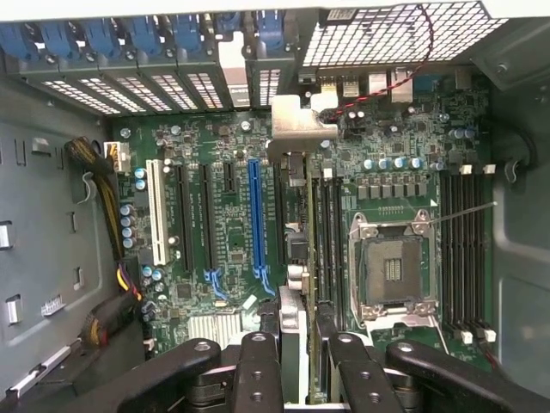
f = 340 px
> The motherboard at pixel (223, 241) vs the gpu at pixel (293, 335): how much deeper into the scene is the first? Give it in inches.
6.5 in
> What distance is the point at (94, 337) from the camera at? Give it in inches.
8.6 in
> Do you think the CPU socket at pixel (391, 266) or the point at (361, 398) is closer to the camera?
the point at (361, 398)
> What's farther from the viewpoint: the point at (481, 344) or the blue latches at pixel (148, 36)?
the point at (481, 344)
> whats closer to the camera the point at (83, 218) or the point at (453, 329)
the point at (83, 218)
> I want to know how far the point at (146, 76) is from the camera. Give it in inches.
7.4 in
> How far is the point at (107, 372) from where the picture was taken? Give it in inches.
8.4 in
